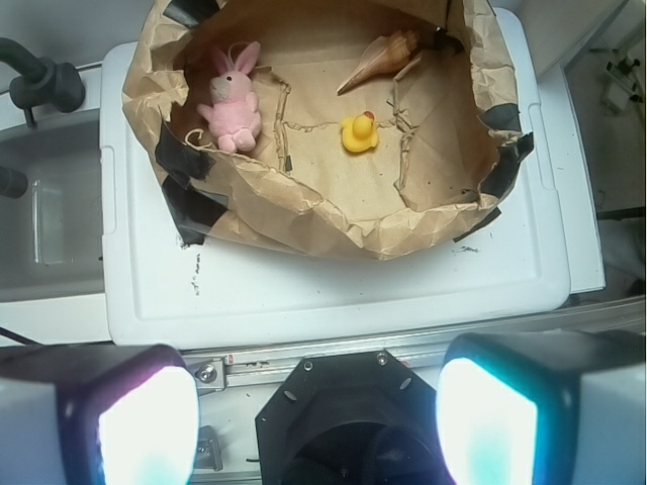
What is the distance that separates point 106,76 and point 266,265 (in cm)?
25.9

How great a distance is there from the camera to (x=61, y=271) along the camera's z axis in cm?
33.0

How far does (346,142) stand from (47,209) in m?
0.319

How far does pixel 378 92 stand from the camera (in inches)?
12.26

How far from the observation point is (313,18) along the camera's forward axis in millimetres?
292

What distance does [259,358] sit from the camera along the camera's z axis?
294 millimetres

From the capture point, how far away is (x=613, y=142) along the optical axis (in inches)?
13.49

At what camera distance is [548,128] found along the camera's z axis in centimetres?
30.7

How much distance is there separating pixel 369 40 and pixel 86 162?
0.312 meters

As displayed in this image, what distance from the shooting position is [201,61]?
300 mm

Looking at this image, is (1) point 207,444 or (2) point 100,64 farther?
(2) point 100,64

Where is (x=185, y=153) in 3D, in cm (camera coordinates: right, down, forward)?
(-6.8, -5.2, 18.3)

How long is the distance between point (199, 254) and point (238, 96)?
5.59 inches

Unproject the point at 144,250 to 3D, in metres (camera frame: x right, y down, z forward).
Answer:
(-0.152, 0.003, 0.306)

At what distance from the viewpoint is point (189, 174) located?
7.61 inches

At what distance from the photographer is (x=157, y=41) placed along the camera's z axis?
0.203 metres

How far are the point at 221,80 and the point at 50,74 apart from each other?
18.6 centimetres

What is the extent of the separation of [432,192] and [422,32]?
143mm

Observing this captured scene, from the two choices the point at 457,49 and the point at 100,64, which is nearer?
the point at 457,49

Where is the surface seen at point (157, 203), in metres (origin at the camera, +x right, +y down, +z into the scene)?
(-0.141, -0.041, 0.310)
